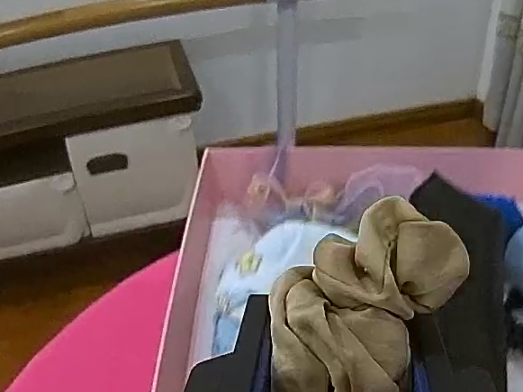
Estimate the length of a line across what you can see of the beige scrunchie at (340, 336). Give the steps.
Physical size ≈ 3.0 cm
Opposite edges: (271, 290), (409, 346)
Size in pixels = sqrt((409 - 271)^2 + (346 - 290)^2) = 149 px
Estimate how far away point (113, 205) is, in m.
1.29
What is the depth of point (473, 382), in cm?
9.0
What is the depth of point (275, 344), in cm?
10.4
